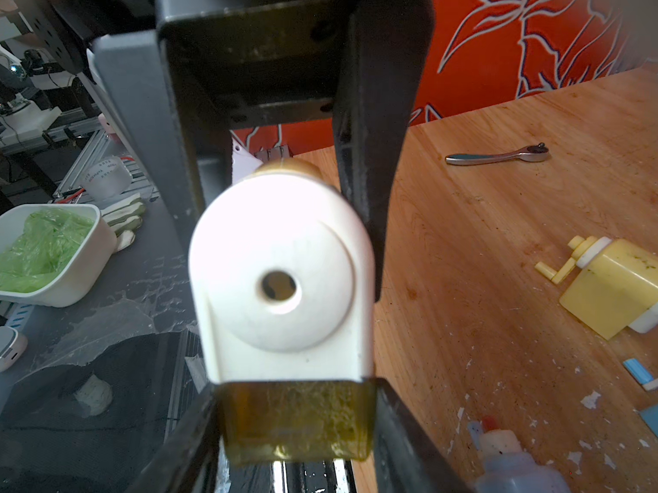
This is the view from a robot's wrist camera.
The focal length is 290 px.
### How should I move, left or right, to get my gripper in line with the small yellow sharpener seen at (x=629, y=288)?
right

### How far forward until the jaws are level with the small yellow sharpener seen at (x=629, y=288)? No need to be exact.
about 15 cm

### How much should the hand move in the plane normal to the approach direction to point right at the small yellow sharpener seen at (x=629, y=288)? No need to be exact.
right 30 cm; down 7 cm

